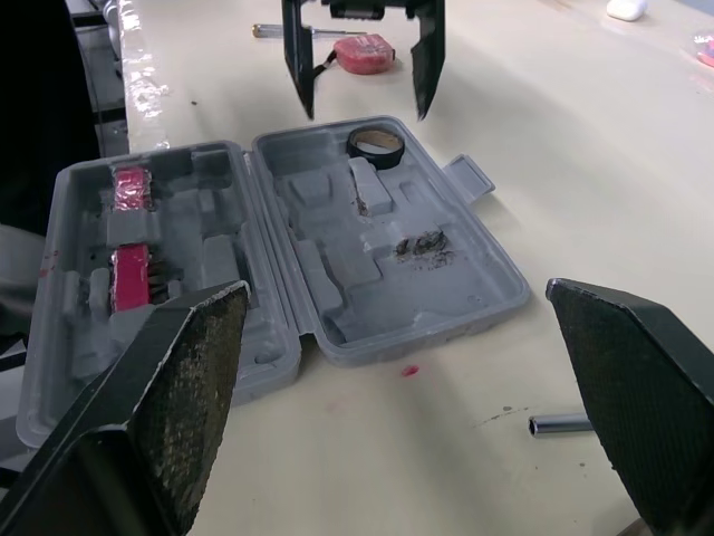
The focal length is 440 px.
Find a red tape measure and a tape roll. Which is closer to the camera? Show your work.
Red tape measure: at (364, 54), depth ≈ 44.3 cm
Tape roll: at (377, 158), depth ≈ 32.0 cm
Depths: 32.0 < 44.3
Answer: tape roll
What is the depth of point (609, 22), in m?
0.615
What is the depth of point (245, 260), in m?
0.254
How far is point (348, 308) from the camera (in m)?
0.241
